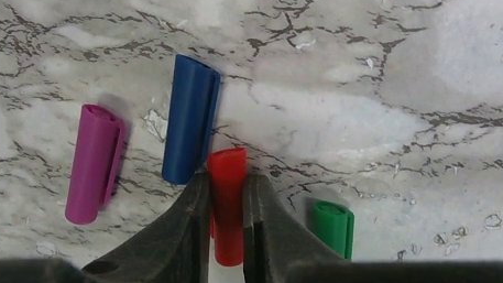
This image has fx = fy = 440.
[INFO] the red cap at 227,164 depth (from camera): 14.0 cm
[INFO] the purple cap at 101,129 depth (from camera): 13.9 cm
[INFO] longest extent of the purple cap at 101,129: 4.1 cm
